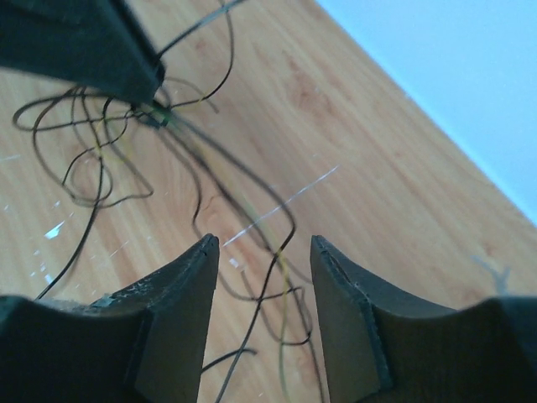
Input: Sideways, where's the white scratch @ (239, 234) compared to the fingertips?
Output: left by 1.9 cm
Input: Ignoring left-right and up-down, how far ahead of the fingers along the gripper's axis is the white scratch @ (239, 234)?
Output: 9.8 cm
